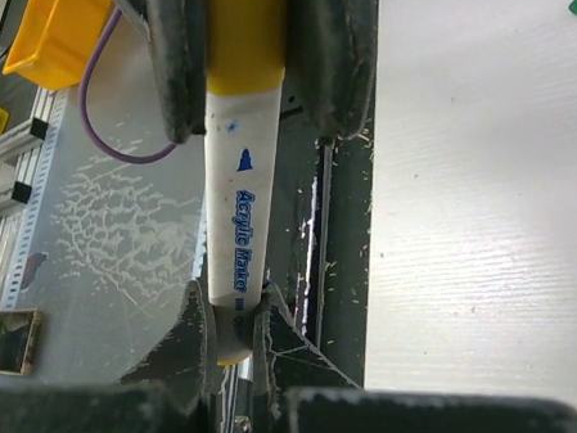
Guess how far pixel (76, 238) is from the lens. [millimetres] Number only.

592

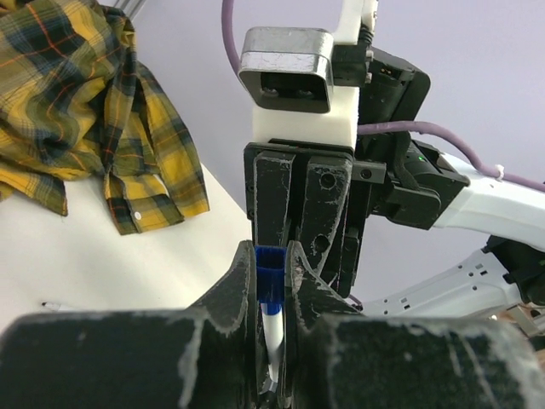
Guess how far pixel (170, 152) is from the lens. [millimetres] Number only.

578

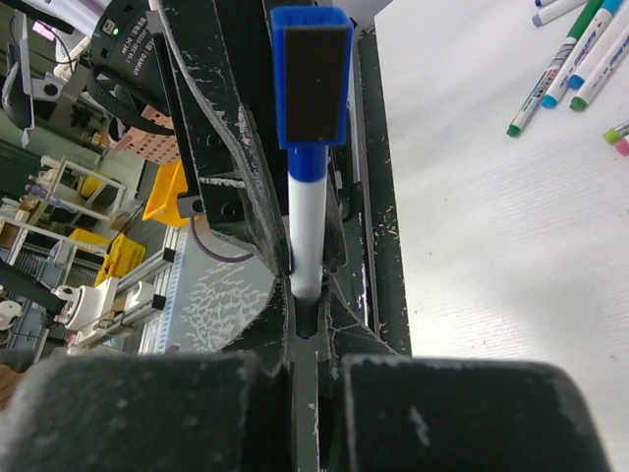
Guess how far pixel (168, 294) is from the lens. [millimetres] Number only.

779

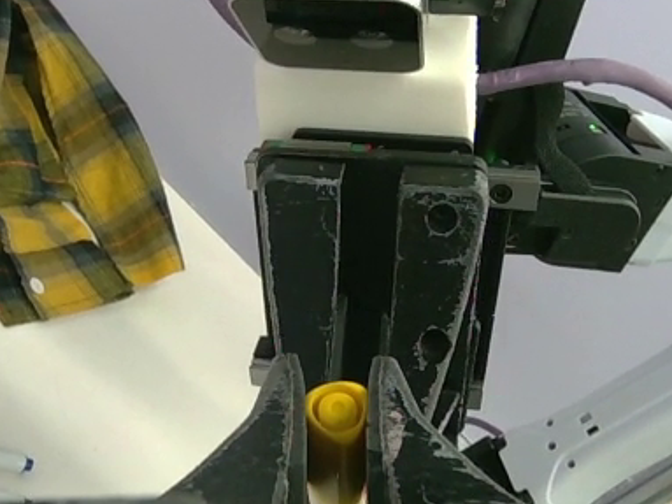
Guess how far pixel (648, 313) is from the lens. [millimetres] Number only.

756

